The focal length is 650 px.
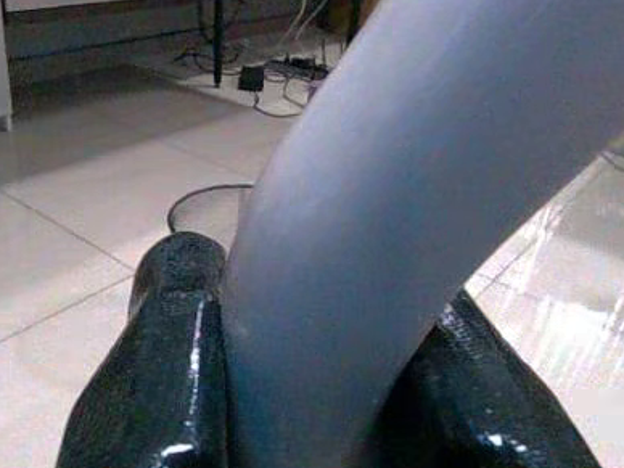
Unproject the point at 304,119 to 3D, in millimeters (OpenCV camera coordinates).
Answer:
(-1, -12, 66)

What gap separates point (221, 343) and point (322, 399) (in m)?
0.012

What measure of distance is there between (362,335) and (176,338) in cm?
1.8

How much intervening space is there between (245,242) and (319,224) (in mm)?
11

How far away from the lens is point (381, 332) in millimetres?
62

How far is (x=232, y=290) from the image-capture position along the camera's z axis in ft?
0.224

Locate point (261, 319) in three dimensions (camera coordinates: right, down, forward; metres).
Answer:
(-0.005, 0.008, 0.065)

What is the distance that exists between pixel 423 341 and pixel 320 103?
0.086 ft

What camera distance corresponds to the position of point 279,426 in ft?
0.222

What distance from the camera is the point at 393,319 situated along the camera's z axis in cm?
6.2

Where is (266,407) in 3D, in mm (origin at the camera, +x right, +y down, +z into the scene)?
(-5, 18, 67)

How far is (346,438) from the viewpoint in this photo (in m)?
0.069

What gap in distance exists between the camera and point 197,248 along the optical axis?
97 millimetres

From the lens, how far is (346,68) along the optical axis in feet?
0.215

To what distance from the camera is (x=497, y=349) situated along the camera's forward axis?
68 millimetres

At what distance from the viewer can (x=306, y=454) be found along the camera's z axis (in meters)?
0.069
